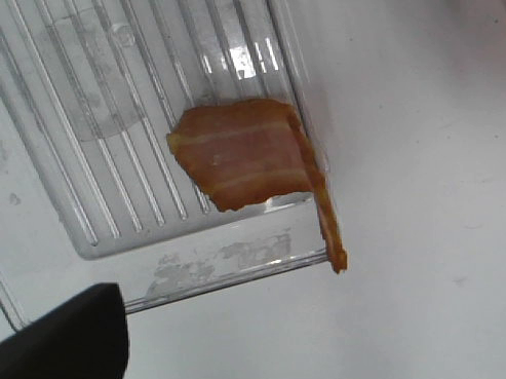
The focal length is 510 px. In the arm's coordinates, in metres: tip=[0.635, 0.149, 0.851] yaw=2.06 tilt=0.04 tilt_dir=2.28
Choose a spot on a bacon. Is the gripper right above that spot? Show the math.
Bacon: at (247, 153)
Where the gripper would land: (312, 169)
Offset right in the image ≈ -0.029 m
Offset up in the image ≈ 0.004 m
Image right, in the arm's axes = (cos(yaw), sin(yaw)) = (cos(2.06), sin(2.06)) = (-0.470, 0.883)
Image up, in the arm's axes = (-sin(yaw), cos(yaw)) = (-0.883, -0.470)
Move = offset right × image right + offset up × image up = -0.029 × (-0.470, 0.883) + 0.004 × (-0.883, -0.470) = (0.010, -0.027) m
Target = tip + move = (0.635, 0.149) + (0.010, -0.027) = (0.645, 0.122) m
Distance to move = √(0.010² + (-0.027)²) = 0.029 m
Lined up (within 0.02 m)? 0.029 ≥ 0.02, so no
